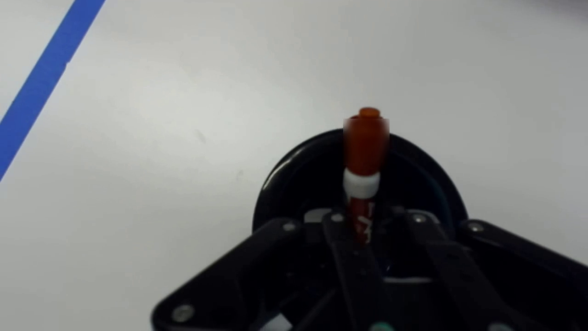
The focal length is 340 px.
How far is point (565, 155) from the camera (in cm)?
27.3
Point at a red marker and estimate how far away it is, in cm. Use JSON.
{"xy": [366, 162], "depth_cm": 15.2}
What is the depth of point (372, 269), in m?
0.092
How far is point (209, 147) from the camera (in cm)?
26.4
